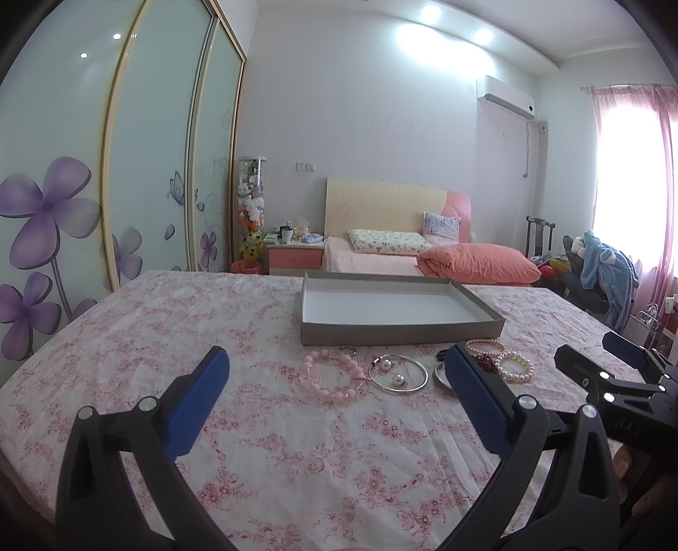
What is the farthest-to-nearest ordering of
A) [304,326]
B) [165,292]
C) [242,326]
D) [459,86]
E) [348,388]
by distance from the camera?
[459,86]
[165,292]
[242,326]
[304,326]
[348,388]

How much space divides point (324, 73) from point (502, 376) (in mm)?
2663

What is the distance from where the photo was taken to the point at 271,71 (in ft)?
6.105

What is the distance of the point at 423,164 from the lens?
230.9cm

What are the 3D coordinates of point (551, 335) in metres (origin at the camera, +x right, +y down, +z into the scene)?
(0.419, 0.116, 0.373)

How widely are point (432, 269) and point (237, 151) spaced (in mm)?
1973

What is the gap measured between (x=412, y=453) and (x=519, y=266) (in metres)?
1.521

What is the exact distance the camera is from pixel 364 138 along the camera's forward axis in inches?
86.04

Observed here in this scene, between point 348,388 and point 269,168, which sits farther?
point 269,168

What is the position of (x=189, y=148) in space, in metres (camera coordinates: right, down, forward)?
(-0.918, -0.790, 1.270)

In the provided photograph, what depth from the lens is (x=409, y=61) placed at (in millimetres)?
1917

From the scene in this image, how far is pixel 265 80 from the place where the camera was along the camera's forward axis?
1.885 meters

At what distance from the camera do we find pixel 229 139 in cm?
193.7

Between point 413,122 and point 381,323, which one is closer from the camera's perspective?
point 381,323

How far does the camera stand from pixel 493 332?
0.365m

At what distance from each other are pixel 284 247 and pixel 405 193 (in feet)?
4.021

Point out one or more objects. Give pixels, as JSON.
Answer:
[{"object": "bright pink-curtained window", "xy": [631, 170]}]

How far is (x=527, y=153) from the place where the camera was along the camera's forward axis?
232.2 centimetres
